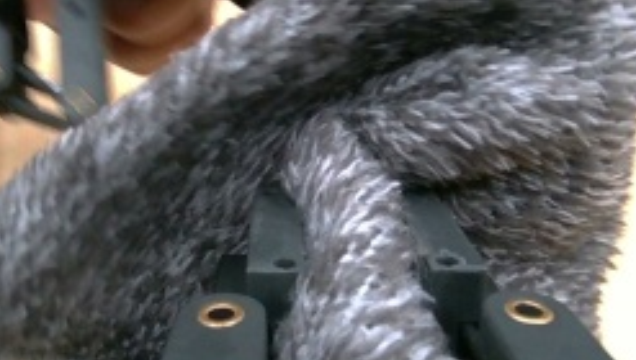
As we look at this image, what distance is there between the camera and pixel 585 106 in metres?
0.087

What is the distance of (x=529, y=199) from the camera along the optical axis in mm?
95

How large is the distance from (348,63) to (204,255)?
0.128 feet

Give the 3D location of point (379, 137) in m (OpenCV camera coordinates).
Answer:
(0.010, -0.007, 0.090)

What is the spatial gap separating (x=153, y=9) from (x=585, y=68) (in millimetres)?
132

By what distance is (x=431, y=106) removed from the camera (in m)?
0.089

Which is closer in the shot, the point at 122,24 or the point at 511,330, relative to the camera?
the point at 511,330

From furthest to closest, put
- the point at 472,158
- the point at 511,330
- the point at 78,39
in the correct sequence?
1. the point at 78,39
2. the point at 472,158
3. the point at 511,330

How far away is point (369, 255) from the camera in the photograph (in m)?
0.076

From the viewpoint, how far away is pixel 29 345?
0.085 meters

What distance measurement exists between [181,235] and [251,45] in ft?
0.105

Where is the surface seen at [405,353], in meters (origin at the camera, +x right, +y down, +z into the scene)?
(0.010, 0.020, 0.065)

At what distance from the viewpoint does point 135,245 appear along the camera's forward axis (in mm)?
86

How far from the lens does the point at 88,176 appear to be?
0.265 ft

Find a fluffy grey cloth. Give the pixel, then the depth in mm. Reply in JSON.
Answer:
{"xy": [354, 194], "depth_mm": 84}

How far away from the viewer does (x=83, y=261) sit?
0.273 ft

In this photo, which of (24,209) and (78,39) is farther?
(78,39)

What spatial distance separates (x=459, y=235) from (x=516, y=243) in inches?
0.82
